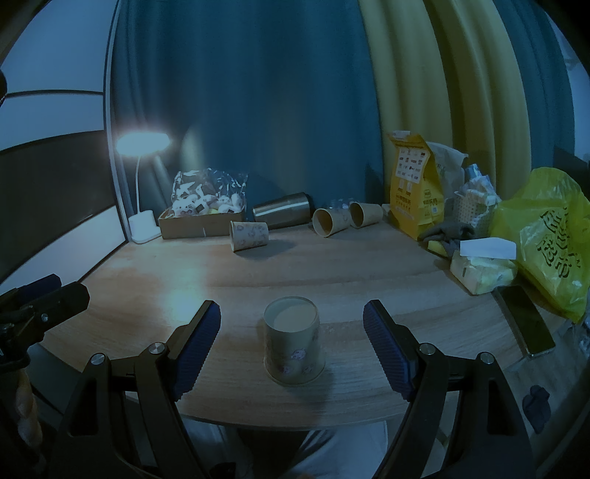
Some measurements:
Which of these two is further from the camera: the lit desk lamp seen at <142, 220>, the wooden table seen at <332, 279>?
the lit desk lamp
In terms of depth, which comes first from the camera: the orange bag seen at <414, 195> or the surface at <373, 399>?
the surface at <373, 399>
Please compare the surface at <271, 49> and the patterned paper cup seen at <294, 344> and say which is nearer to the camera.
the patterned paper cup seen at <294, 344>
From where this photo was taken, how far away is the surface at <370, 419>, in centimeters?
16.2 centimeters
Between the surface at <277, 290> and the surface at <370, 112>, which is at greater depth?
the surface at <370, 112>
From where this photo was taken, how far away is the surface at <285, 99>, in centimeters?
55.1 centimeters
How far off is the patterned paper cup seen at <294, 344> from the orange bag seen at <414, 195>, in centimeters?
44.6 centimeters
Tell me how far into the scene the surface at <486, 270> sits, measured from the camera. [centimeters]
27.7 centimeters
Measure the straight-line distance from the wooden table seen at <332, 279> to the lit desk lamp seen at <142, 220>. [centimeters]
58.3 centimeters
